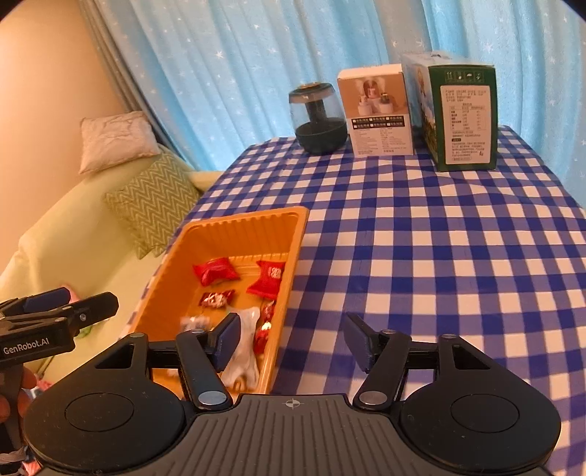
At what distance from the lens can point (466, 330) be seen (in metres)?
0.247

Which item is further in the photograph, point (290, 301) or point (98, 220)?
point (98, 220)

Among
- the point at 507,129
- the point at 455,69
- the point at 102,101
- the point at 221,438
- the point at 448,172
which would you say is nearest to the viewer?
the point at 221,438

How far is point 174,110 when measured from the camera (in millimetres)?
1193

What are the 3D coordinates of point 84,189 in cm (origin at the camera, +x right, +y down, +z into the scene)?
(-100.4, -30.8, 102.1)

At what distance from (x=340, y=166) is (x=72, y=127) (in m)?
1.520

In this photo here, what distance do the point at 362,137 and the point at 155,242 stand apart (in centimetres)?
102.3

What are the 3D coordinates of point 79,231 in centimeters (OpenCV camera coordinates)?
(-100.4, -10.3, 100.6)

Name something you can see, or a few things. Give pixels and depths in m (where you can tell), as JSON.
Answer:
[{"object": "basket", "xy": [297, 234], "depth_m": 0.342}, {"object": "white wrapper", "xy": [245, 344]}]

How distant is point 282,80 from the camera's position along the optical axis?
2.704ft

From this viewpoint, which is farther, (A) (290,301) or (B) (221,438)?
(A) (290,301)

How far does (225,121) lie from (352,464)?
1289 mm

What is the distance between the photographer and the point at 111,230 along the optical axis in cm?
113.1

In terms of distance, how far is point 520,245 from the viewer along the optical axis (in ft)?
0.934

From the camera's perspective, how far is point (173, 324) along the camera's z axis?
1.186 feet

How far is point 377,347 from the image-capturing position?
0.287 feet

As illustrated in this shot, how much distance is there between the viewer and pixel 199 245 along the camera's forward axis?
44.2 centimetres

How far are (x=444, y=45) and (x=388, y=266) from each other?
68.4 cm
